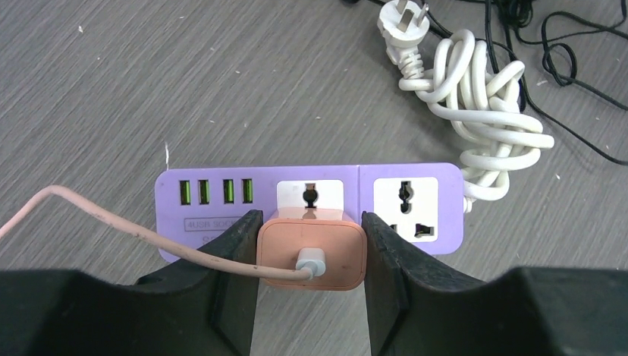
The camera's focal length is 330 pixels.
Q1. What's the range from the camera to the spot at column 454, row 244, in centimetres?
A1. Around 16.9 centimetres.

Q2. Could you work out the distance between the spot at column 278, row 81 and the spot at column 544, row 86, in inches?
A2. Around 8.3 inches.

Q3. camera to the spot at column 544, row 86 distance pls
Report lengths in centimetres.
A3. Around 25.9 centimetres.

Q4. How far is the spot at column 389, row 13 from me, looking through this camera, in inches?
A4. Around 8.7 inches.

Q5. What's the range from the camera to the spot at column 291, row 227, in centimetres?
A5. Around 12.4 centimetres.

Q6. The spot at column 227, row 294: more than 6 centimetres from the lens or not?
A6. Yes.

